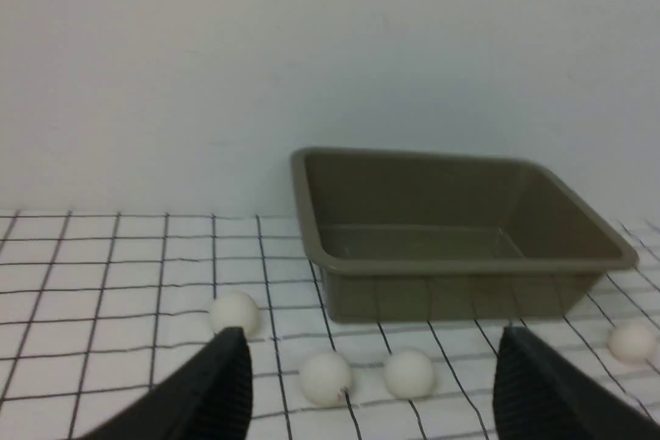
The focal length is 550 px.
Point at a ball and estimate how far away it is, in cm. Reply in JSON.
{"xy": [408, 370], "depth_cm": 42.8}
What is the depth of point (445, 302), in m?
0.477
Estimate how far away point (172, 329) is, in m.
0.467
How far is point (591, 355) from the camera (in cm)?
53.5
